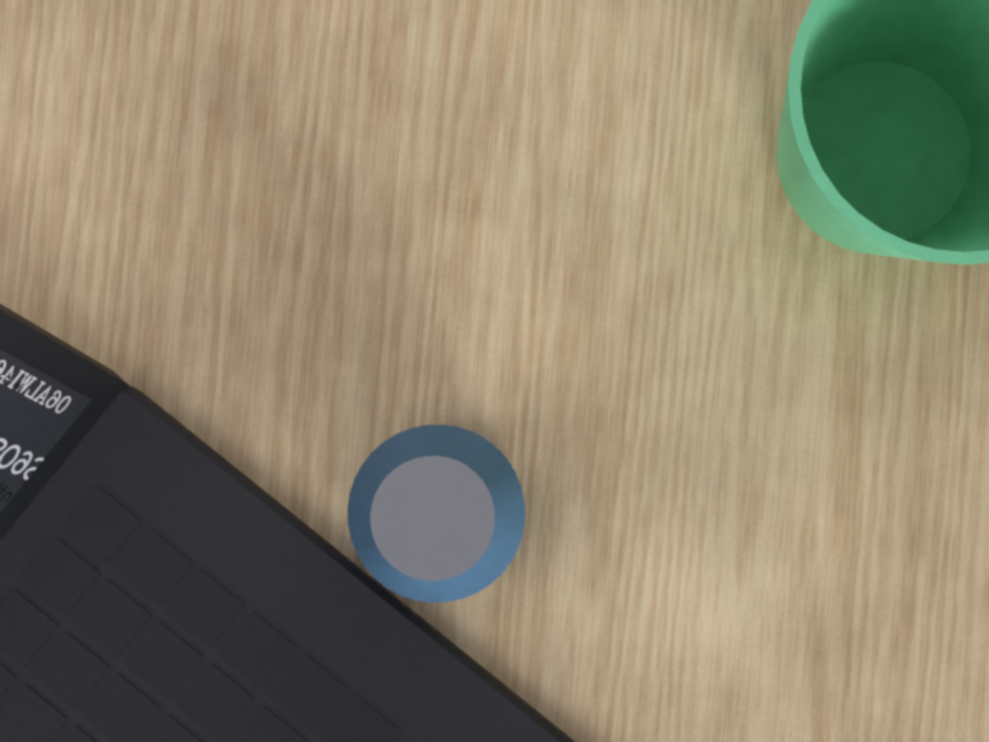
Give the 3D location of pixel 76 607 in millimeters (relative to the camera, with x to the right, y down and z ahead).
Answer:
(-120, 68, 568)

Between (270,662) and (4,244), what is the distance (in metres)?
0.146

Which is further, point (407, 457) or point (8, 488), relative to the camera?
point (8, 488)

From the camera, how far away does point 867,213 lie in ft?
1.905

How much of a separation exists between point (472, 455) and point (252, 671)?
114mm

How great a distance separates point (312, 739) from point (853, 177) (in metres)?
0.226

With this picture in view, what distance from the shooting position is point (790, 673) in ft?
1.903

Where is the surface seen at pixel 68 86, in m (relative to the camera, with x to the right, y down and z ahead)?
(-0.126, -0.084, 0.586)

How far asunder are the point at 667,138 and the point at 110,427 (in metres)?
0.183

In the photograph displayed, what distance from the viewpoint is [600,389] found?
58.3 cm

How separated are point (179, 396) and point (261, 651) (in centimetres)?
7.9

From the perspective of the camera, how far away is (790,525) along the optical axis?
1.907 feet

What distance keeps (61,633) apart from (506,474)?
0.493 ft

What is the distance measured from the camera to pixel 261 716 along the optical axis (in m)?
0.566

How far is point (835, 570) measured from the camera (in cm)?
58.1

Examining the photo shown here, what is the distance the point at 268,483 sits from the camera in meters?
0.582

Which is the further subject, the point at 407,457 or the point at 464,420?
the point at 464,420

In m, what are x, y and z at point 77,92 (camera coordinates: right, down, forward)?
(-0.123, -0.082, 0.586)

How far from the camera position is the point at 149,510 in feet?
1.868

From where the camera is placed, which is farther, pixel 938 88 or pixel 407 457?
pixel 938 88

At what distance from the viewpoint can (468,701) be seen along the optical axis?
1.862 ft
